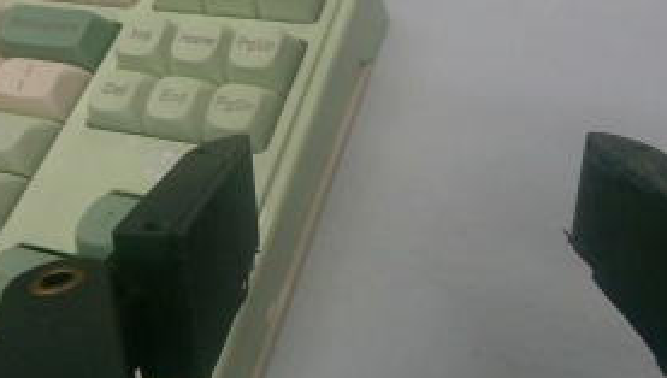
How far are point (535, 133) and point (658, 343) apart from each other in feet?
0.307

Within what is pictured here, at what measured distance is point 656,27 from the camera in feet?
0.554

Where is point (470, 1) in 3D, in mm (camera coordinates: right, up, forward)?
(52, 71, 192)

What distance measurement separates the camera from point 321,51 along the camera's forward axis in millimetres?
154

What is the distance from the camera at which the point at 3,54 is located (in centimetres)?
17.5

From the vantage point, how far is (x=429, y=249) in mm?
146

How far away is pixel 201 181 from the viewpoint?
85 millimetres

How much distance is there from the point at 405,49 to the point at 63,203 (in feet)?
0.389

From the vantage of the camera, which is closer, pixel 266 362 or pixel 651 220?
pixel 651 220

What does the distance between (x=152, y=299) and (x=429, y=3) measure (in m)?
0.161

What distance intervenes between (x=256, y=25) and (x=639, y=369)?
0.134 m

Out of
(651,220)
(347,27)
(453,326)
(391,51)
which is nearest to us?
(651,220)

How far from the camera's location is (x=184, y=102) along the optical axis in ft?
0.479

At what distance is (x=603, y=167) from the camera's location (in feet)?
0.281

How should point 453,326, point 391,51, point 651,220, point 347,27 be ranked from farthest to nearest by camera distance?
point 391,51, point 347,27, point 453,326, point 651,220

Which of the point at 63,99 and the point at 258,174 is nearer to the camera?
the point at 258,174

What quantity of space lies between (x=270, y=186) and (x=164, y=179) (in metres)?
0.051

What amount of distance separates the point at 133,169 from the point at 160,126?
0.014 m

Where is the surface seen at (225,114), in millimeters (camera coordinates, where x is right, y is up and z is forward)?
(-28, 20, 142)

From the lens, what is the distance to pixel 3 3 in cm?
18.5

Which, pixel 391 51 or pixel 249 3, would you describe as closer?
pixel 249 3

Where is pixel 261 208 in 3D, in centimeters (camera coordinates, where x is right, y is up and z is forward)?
(-1.8, -0.5, 13.4)

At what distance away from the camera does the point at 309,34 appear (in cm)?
15.6
